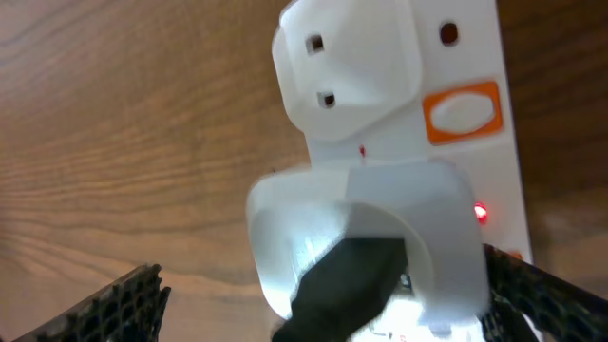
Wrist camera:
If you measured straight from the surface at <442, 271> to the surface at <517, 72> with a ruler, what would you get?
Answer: Approximately 75 mm
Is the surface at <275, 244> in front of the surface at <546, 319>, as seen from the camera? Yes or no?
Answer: No
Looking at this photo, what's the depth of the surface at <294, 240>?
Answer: Approximately 87 mm
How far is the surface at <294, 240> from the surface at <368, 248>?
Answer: Approximately 25 mm
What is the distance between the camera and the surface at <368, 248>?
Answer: Approximately 69 mm
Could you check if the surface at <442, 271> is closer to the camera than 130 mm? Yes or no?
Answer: Yes
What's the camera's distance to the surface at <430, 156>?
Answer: Approximately 96 mm
